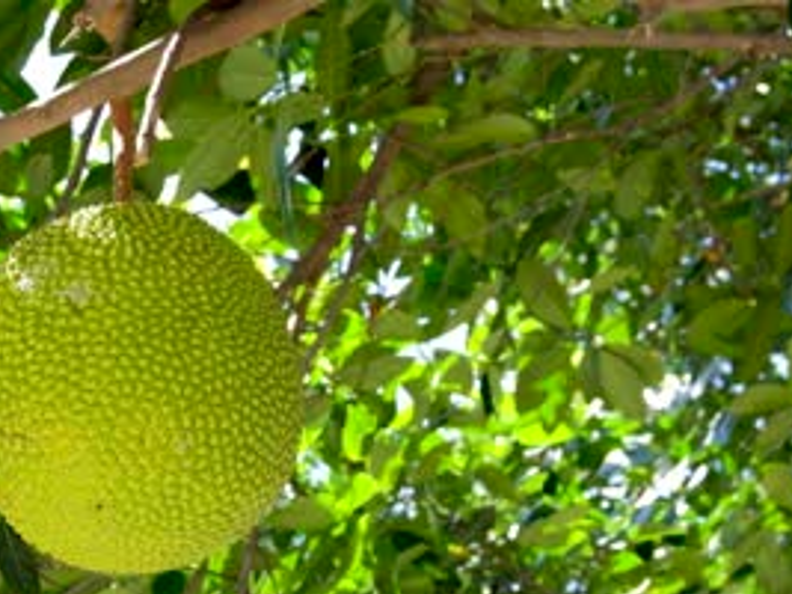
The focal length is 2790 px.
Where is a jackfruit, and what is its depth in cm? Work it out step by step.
Location: (129, 390)
Edges: (99, 206), (161, 568)
Span in the image = sqrt((161 - 99)**2 + (568 - 206)**2) = 367 px
True span ~ 28.2 cm
Distance = focal length * true span / span in the image = 2790 * 28.2 / 367 = 214.4 cm
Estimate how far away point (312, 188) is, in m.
2.99
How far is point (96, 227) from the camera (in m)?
2.20
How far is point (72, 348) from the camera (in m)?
2.12
